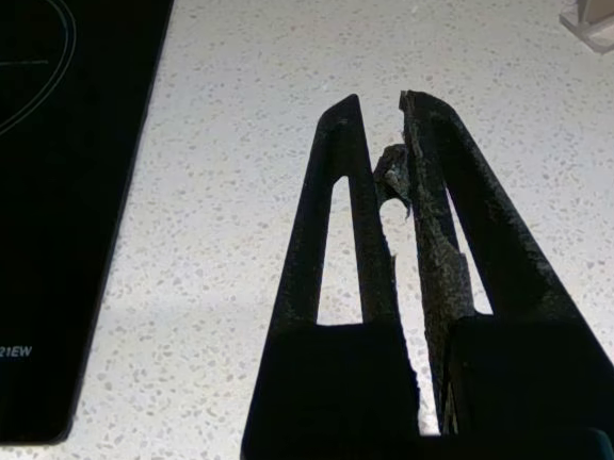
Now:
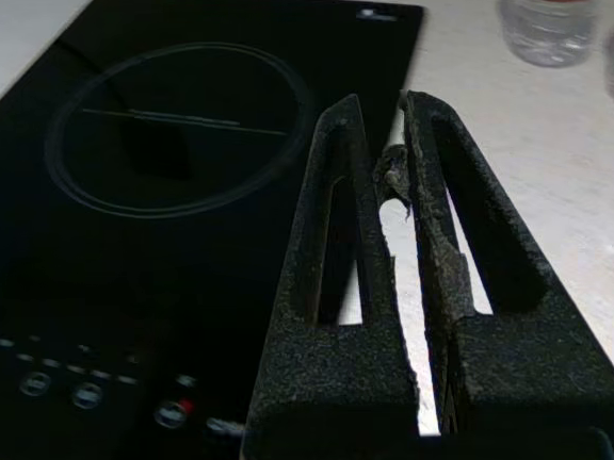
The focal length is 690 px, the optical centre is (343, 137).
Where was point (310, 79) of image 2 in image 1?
[76, 1]
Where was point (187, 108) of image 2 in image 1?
out of view
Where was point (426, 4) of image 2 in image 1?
out of view
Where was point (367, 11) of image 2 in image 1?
out of view
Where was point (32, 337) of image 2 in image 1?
out of view
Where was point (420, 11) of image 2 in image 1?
out of view
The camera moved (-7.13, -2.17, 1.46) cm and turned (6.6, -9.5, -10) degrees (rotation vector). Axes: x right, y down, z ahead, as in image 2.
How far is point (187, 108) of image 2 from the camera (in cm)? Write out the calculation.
Match in image 1: out of view, so can't triangulate
Estimated depth ≈ 51.7 cm
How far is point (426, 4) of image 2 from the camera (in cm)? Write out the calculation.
Match in image 1: out of view, so can't triangulate
Estimated depth ≈ 60.4 cm
